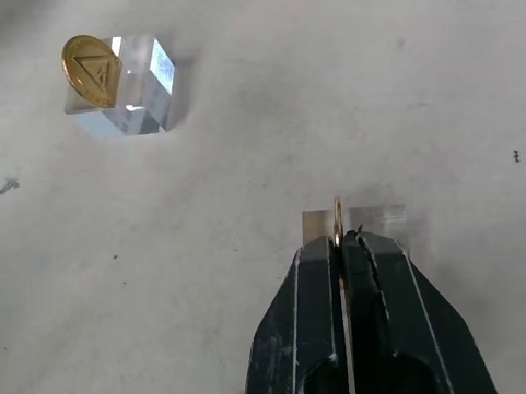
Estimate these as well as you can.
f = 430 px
<question>The gold coin at 91,64: how wide? Measure in mm. Reply in plain English.</question>
<answer>Edge to edge, the gold coin at 91,64 spans 18 mm.</answer>
<question>How far is the gold coin at 91,64 from where the picture was taken? Measure in mm. Reply in plain English.</question>
<answer>The depth of the gold coin at 91,64 is 140 mm.</answer>
